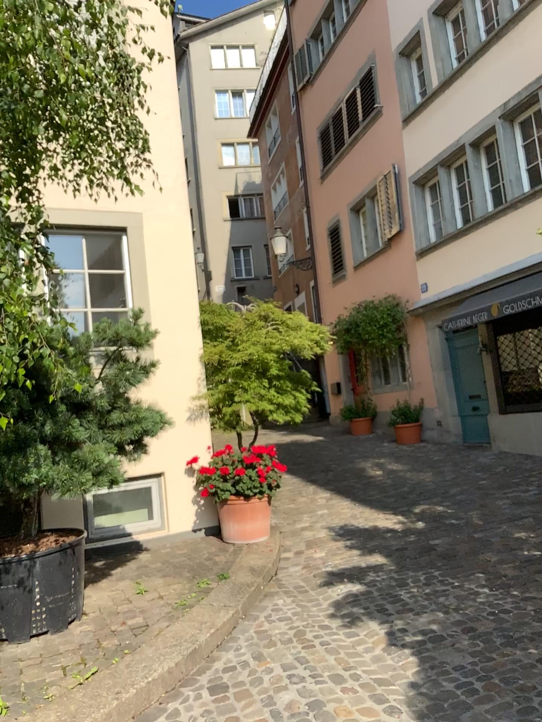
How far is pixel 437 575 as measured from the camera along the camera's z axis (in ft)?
13.7

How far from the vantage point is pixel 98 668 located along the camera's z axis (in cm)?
303

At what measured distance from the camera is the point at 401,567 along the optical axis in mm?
4453

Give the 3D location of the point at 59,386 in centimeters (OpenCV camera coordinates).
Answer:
(-123, 16, 352)

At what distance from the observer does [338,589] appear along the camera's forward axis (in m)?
4.13

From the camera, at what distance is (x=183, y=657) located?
10.6 ft

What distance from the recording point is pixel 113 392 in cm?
374

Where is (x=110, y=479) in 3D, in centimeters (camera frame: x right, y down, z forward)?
(-100, 75, 376)

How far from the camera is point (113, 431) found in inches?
146

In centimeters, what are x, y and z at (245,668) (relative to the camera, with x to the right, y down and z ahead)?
(-14, 160, 314)

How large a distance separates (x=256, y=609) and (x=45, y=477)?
5.12 feet

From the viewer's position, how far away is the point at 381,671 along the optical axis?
2.97 meters

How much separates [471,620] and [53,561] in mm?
2430

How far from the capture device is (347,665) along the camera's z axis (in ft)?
10.0
